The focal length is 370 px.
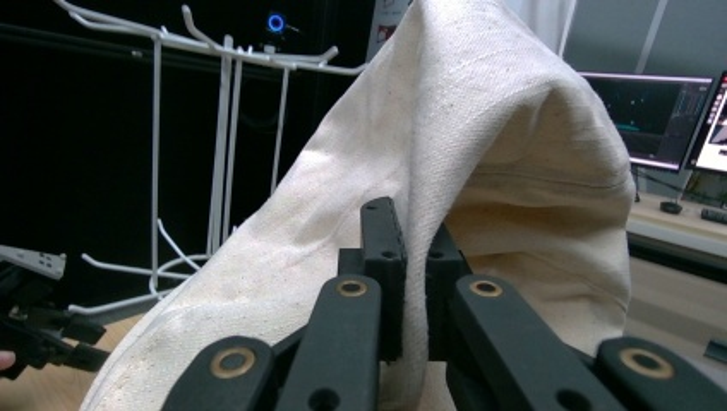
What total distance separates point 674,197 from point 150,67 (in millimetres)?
2092

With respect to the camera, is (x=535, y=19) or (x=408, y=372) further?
(x=535, y=19)

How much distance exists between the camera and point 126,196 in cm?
123.2

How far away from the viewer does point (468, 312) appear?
6.5 centimetres

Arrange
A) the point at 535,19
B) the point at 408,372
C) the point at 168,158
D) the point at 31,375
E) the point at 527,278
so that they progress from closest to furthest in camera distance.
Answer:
the point at 408,372
the point at 527,278
the point at 31,375
the point at 168,158
the point at 535,19

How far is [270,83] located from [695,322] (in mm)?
1691

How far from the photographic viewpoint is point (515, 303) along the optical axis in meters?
0.066

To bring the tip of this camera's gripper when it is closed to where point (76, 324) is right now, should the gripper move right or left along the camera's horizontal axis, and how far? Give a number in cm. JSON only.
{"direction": "left", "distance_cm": 34.6}

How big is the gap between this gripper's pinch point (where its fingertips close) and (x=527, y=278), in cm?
8.7

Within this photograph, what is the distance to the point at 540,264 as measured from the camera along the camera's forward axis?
164 mm

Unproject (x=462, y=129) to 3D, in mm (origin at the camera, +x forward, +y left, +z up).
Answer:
(88, -24, 18)

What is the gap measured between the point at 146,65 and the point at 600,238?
4.342 ft

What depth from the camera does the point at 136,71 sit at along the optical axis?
44.25 inches

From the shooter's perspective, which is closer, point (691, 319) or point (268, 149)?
point (691, 319)

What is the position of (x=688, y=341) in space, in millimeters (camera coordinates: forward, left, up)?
(1131, -994, -418)

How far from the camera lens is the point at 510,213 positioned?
16.4 centimetres

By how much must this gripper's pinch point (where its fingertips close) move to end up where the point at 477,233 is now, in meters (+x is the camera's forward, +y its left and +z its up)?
(0.055, -0.043, -0.006)

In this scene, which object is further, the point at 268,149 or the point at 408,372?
the point at 268,149

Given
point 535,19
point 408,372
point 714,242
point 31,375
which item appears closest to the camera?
point 408,372

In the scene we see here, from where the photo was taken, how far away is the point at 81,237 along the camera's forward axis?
1.173 meters

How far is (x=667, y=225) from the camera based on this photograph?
1.174 meters

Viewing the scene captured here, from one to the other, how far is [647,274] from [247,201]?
4.859 feet

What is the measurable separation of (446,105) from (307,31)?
5.431 feet

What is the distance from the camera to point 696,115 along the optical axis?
4.661ft

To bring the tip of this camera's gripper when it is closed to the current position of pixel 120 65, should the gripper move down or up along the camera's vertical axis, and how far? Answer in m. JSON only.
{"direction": "up", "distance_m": 0.418}

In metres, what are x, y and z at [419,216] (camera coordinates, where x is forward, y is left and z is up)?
(0.086, -0.013, -0.003)

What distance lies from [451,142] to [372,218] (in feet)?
0.096
